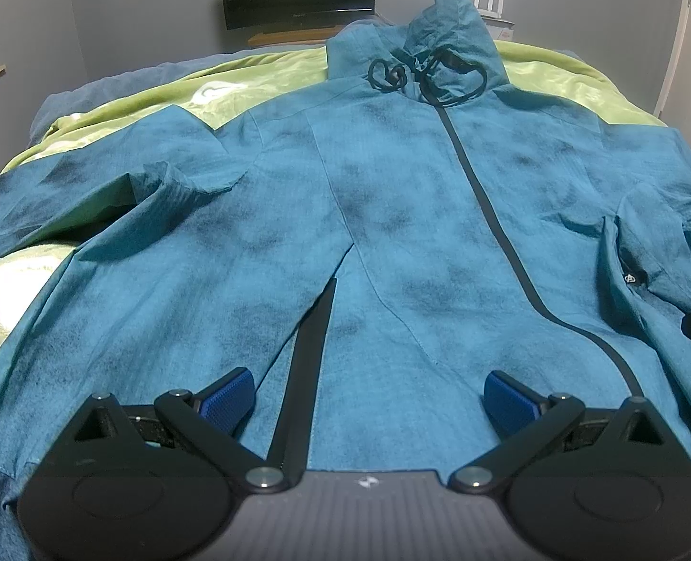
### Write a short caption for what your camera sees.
Blue jacket laid out before a gripper

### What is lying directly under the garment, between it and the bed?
A lime green blanket

### Need to know the nearer one: point <555, 162> or the teal jacket seen at <397, 237>.
teal jacket seen at <397, 237>

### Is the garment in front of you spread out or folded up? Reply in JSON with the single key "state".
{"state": "spread out"}

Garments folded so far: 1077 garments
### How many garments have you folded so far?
1077 garments

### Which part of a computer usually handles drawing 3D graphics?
The graphics card (GPU)

### Tell me how far into the scene the bed seen at <563, 80> sits, measured from the camera. Measure in inches. Just the number.
22.8

